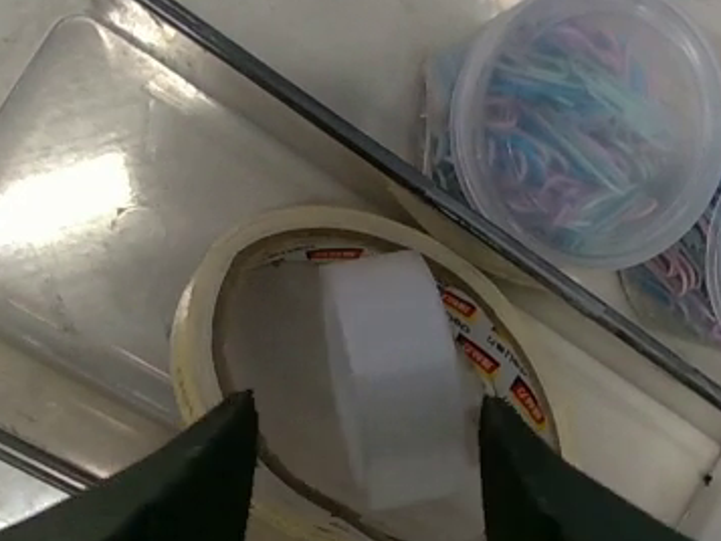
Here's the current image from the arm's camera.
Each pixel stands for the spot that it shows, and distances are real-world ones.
What's the length of the vector from the spot at pixel (63,188) to the spot at pixel (237,523)?

10.0 cm

does the spot at pixel (5,412) sit closer to the lens than the spot at pixel (237,523) does
Answer yes or no.

no

Depth estimate for the spot at pixel (580,326), please.

21.4 cm

